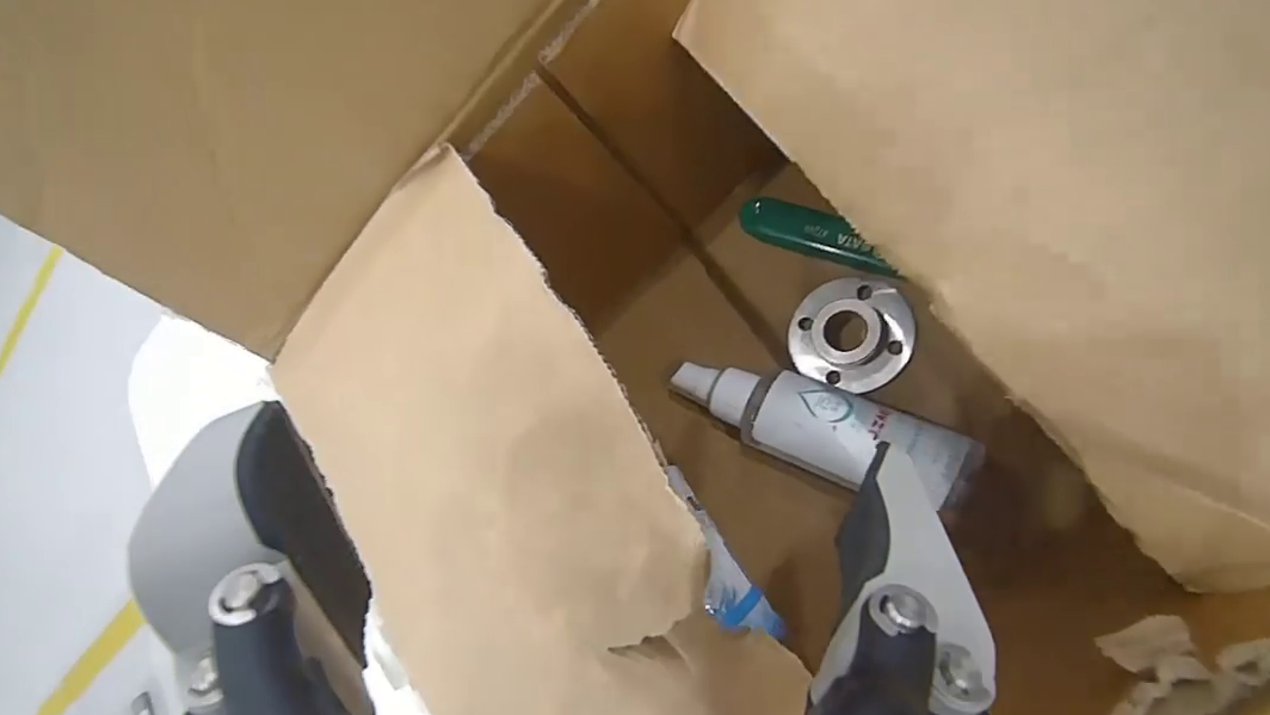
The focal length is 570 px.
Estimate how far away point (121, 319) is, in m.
1.738
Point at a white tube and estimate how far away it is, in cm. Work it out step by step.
Pixel: (802, 412)
Opposite edges: (672, 376), (966, 485)
Span in the image = √((966 − 672)² + (485 − 376)²) = 314 px
Physical span ≈ 14.3 cm
Depth = focal length × physical span ÷ span in the image = 570 × 14.3 ÷ 314 = 26.0 cm
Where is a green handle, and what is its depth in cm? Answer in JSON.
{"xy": [821, 235], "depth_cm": 27.8}
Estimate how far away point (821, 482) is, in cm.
27.6
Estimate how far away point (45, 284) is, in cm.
200.5
